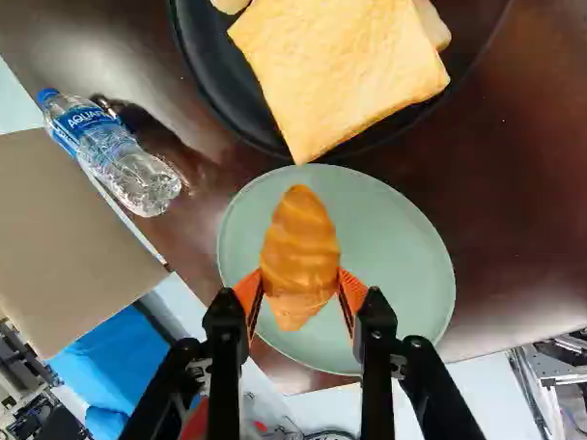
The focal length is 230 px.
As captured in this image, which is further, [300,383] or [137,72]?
[300,383]

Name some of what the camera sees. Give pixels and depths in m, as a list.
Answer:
- green plate [401, 266]: 0.218 m
- croissant [299, 237]: 0.162 m

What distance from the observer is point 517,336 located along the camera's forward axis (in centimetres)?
20.6

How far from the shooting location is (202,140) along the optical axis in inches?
10.56

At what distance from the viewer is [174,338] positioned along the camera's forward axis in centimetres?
196.6

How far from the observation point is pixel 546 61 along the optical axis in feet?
0.472

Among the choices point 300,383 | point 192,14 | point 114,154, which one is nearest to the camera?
point 192,14

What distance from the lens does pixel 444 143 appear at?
0.595ft

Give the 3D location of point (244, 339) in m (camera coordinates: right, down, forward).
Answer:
(-0.028, 0.068, 0.129)

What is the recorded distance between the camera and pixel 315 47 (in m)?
0.158

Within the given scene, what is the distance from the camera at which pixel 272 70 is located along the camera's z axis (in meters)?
0.174

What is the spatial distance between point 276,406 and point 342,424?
1.765 feet

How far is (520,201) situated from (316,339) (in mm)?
254

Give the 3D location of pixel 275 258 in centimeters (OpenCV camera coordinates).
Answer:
(-1.3, 2.8, 16.6)

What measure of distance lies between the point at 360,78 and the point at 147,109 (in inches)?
10.02

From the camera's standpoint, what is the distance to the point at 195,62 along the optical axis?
8.73 inches

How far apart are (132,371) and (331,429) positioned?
1487 millimetres
